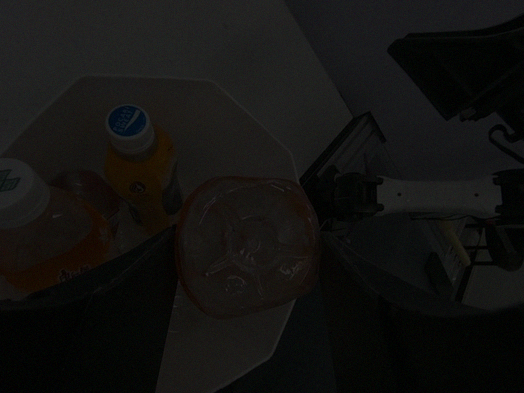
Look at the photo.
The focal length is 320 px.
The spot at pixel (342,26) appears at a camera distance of 711 millimetres.
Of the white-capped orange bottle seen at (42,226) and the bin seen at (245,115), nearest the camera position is the white-capped orange bottle.
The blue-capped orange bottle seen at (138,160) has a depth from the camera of 241 millimetres.
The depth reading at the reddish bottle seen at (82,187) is 265 millimetres.
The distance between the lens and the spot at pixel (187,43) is 546 millimetres.
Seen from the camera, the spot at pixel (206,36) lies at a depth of 569 millimetres.
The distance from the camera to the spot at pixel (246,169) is 299 millimetres.
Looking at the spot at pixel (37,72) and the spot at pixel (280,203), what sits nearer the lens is the spot at pixel (280,203).
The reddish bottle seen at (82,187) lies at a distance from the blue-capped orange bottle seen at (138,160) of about 64 millimetres.
